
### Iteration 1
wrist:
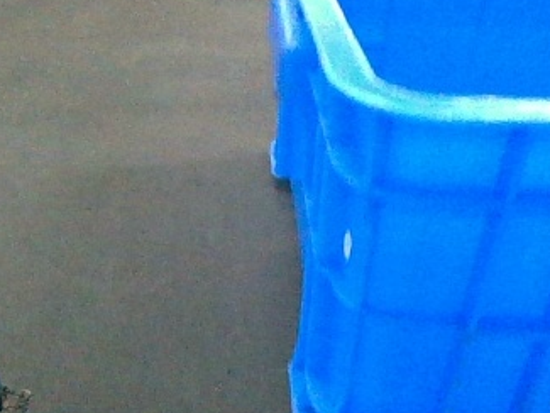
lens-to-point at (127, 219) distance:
46.8 cm
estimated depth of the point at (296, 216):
47.6 cm
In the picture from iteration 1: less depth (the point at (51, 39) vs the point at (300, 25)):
the point at (300, 25)

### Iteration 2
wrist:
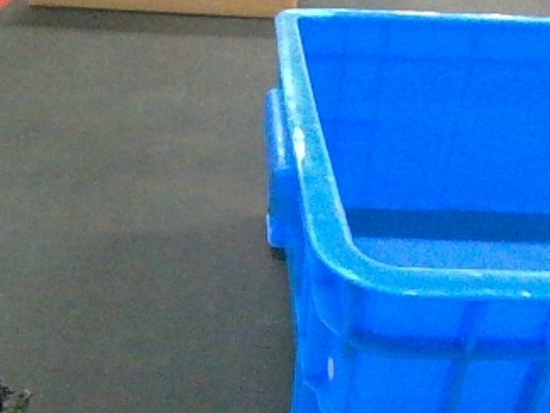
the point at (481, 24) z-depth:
51.9 cm
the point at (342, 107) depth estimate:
54.4 cm
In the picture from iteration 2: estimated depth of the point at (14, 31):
105.5 cm
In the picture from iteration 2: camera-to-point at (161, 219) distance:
58.8 cm
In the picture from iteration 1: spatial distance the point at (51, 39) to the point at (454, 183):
72.2 cm
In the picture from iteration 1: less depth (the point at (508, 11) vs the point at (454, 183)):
the point at (454, 183)
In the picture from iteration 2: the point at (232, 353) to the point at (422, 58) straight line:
26.3 cm
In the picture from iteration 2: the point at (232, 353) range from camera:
44.3 cm
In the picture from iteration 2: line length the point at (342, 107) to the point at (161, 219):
17.9 cm
